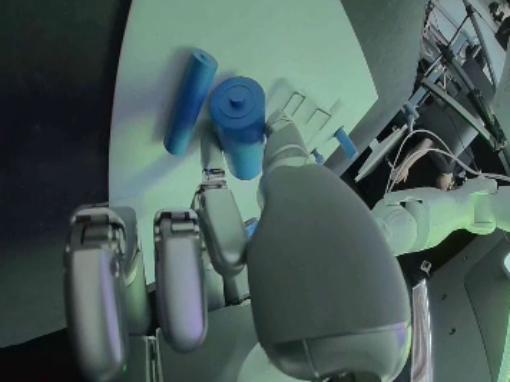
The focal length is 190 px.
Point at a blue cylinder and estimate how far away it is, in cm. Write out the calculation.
Location: (201, 70)
Endpoints: (171, 151), (206, 53)
Size in pixels = √((206 − 171)² + (151 − 53)²) = 104 px
Real size ≈ 5.1 cm
Depth = focal length × real size ÷ size in pixels = 190 × 5.1 ÷ 104 = 9.3 cm
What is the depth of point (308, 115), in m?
0.165
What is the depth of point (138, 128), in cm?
9.7
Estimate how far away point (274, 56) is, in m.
0.119
